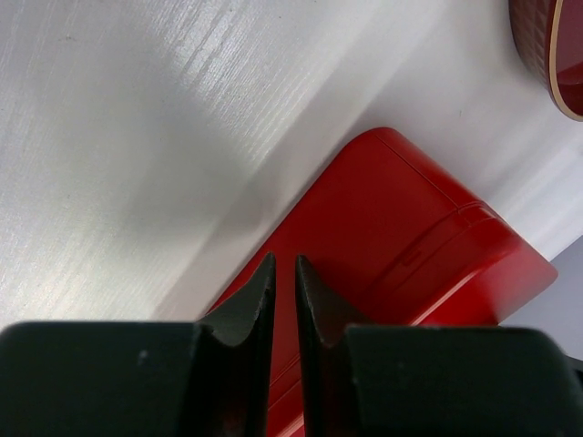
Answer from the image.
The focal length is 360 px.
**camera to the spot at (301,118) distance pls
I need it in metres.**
0.128 metres

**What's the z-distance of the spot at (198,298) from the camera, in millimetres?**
170 millimetres

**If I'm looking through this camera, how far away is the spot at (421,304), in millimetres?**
113 millimetres

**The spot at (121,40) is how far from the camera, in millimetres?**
85 millimetres

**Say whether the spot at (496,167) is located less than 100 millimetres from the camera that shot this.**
no

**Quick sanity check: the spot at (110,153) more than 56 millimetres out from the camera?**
yes

